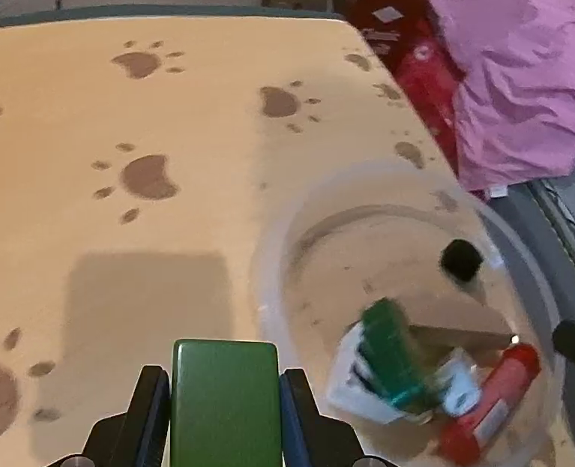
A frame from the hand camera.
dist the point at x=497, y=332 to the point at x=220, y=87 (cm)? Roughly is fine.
Roughly 30 cm.
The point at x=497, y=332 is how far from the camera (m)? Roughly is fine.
The point at x=497, y=332 sits about 0.28 m away.
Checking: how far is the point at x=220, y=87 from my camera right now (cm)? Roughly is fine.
I'd estimate 39 cm.
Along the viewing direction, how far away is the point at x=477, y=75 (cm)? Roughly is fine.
Around 118 cm.
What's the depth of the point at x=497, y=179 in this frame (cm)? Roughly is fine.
About 116 cm from the camera.
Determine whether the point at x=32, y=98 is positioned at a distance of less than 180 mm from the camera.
no
